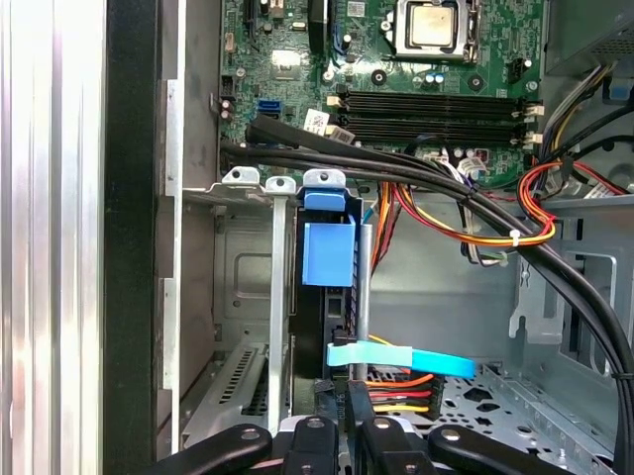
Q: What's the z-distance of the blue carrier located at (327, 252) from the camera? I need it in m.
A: approximately 0.163 meters
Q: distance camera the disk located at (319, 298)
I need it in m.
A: approximately 0.168 meters
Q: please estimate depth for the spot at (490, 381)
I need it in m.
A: approximately 0.298 meters
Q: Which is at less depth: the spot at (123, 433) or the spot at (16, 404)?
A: the spot at (123, 433)
